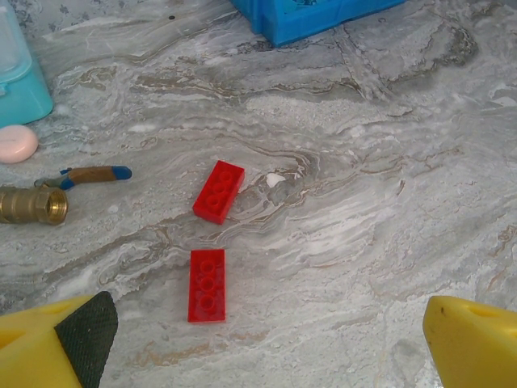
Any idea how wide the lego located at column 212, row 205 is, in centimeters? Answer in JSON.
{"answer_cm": 3.4}
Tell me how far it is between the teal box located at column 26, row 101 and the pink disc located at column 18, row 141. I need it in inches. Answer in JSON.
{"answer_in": 1.9}
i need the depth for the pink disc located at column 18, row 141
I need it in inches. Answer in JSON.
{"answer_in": 14.0}
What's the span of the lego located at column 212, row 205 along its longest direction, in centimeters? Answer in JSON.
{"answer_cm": 6.6}
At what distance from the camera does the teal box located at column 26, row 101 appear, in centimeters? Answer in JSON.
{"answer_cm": 36.5}
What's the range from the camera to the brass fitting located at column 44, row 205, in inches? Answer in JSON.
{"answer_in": 12.0}
